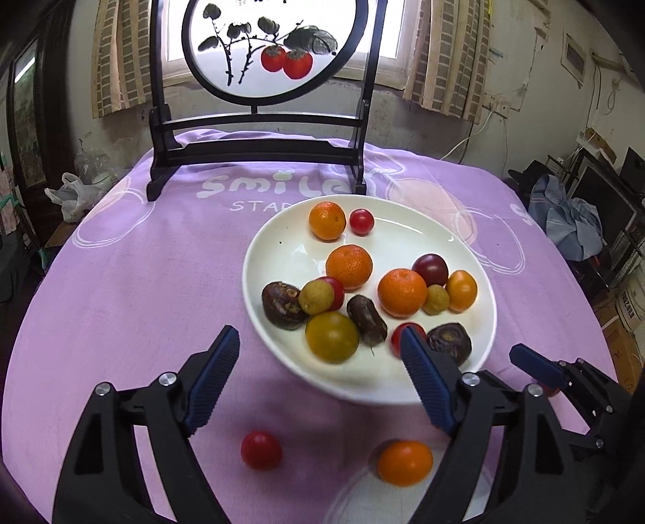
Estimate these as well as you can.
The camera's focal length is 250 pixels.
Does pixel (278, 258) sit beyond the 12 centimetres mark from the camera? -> yes
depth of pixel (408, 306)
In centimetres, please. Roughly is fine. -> 20
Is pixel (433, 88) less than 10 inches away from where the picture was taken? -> no
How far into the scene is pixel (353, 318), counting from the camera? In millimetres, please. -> 183
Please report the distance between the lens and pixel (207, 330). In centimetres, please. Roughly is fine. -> 20
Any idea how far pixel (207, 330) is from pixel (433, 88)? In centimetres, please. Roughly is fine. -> 88
